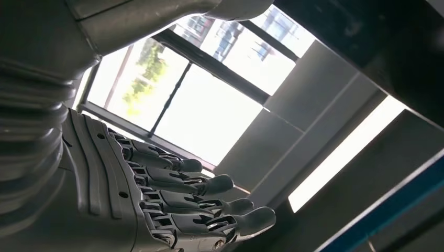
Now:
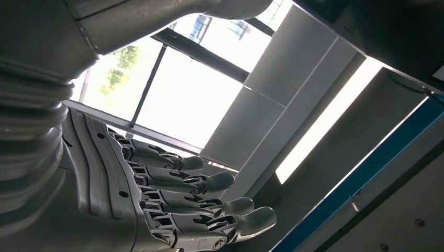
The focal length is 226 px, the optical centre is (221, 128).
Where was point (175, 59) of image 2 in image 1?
[198, 75]
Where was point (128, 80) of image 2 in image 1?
[152, 90]
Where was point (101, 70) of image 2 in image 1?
[127, 78]
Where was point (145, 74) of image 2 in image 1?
[169, 87]
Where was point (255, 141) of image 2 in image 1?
[270, 164]
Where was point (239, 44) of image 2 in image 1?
[262, 65]
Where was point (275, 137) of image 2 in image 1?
[290, 162]
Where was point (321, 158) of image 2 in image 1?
[337, 189]
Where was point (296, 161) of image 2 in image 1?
[311, 190]
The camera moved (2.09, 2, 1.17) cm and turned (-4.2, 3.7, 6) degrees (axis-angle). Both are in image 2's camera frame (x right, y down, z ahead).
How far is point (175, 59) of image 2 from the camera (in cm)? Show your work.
In image 1: (198, 75)
Lens distortion: small
Without the rotation = (198, 75) rotated by (4.2, -3.7, -6) degrees = (176, 60)
Parallax in x = 176 - 175 = 1 px, too small to triangulate
Estimated depth ≈ 264.0 cm
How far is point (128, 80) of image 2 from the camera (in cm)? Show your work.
In image 1: (152, 90)
Lens distortion: small
Without the rotation = (152, 90) rotated by (4.2, -3.7, -6) degrees = (130, 80)
Parallax in x = 130 - 128 = 2 px, too small to triangulate
Estimated depth ≈ 273.8 cm
